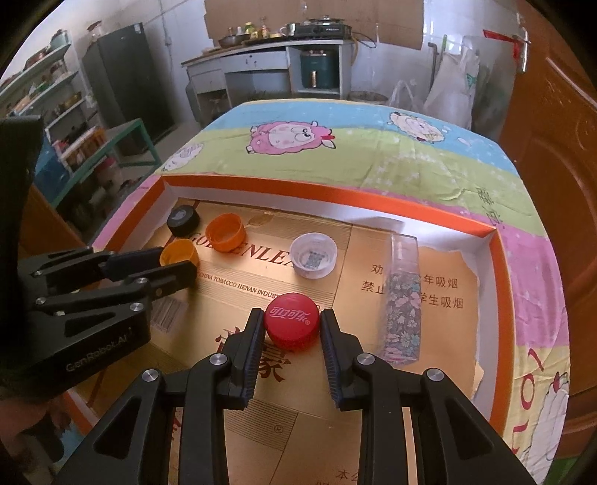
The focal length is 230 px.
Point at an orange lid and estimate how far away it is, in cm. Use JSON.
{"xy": [224, 233], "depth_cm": 17.4}
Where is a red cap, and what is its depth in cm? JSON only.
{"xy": [291, 320], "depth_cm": 11.3}
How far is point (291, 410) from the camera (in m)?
0.103
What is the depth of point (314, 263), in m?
0.149
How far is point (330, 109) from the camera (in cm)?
32.3
